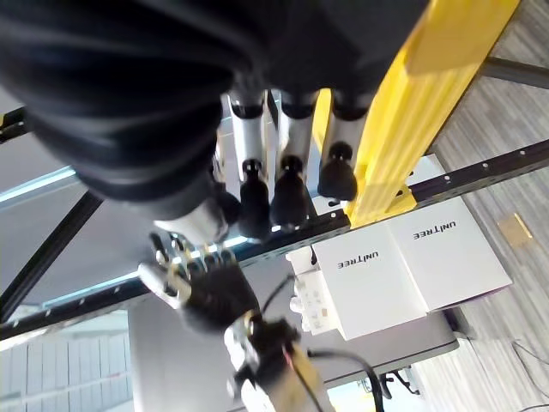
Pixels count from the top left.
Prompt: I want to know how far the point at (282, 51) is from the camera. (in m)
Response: 0.066

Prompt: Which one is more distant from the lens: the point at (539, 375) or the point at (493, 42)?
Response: point at (539, 375)

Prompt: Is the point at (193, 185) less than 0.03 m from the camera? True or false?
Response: False

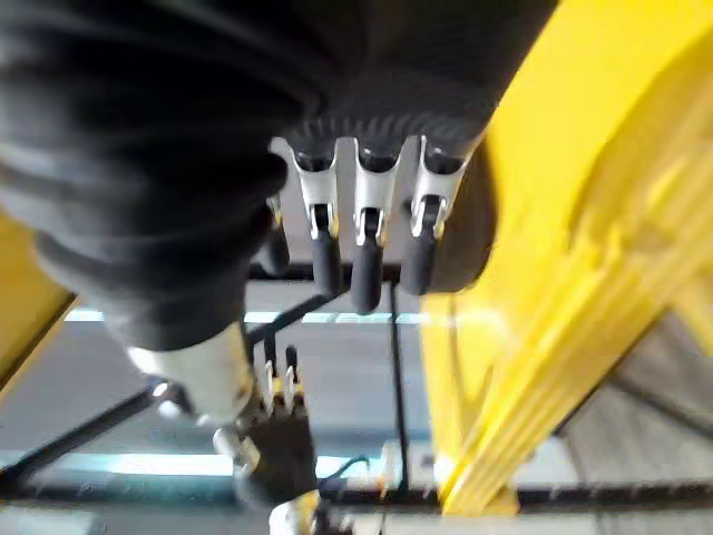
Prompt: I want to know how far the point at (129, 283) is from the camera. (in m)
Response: 0.097

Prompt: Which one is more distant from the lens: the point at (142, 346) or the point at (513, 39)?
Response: point at (142, 346)

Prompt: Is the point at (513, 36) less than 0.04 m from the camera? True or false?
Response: False

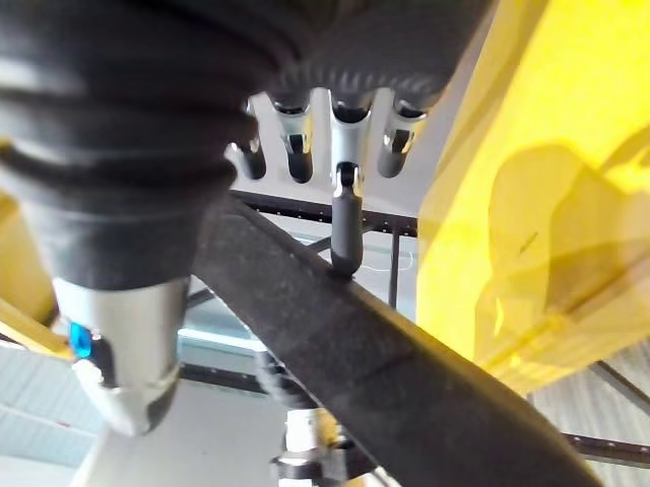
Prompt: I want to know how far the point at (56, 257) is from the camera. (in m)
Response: 0.084

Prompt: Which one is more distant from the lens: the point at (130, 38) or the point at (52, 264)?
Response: point at (52, 264)

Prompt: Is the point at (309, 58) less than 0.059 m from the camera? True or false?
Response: False

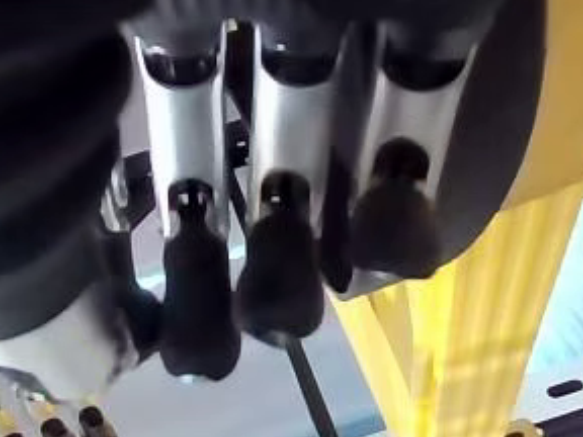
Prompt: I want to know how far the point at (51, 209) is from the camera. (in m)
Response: 0.069

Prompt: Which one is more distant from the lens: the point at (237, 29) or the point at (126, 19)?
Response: point at (237, 29)

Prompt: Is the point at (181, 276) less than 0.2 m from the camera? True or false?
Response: True

